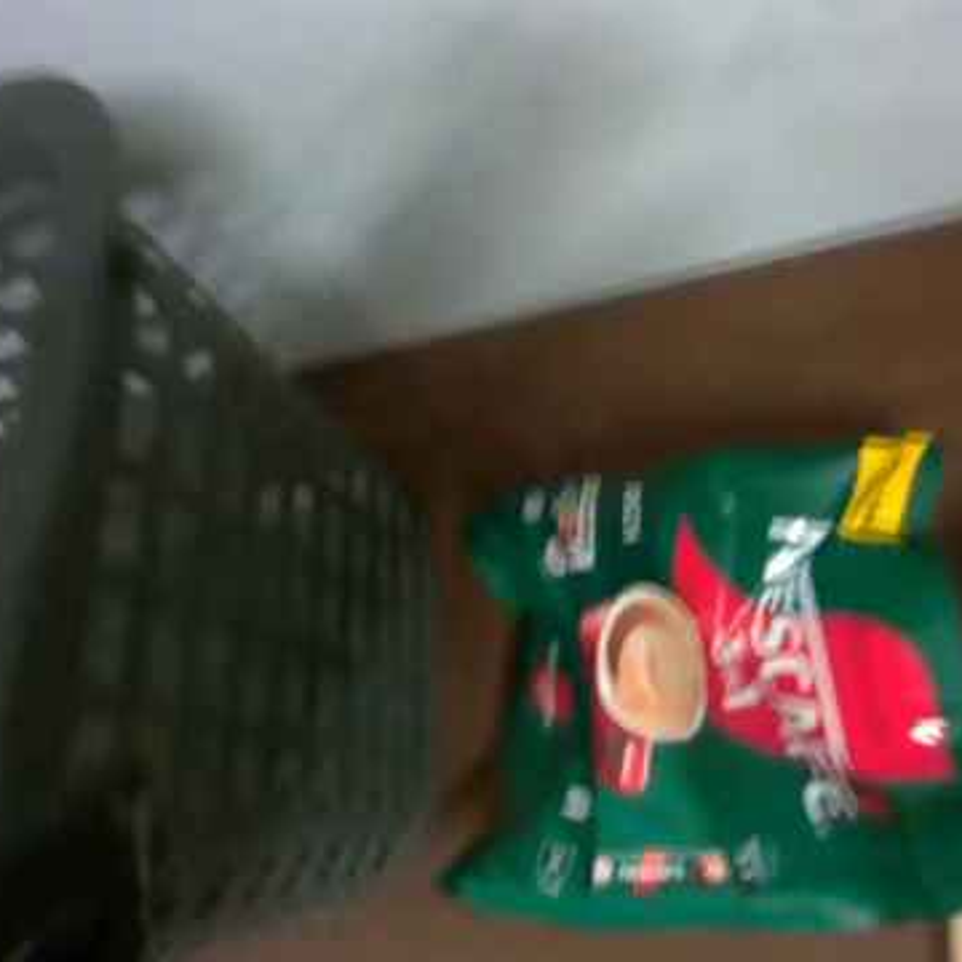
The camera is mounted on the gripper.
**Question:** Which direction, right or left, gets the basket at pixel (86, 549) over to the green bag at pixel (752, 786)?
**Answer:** right

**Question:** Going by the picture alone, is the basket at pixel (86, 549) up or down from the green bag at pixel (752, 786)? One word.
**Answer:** up

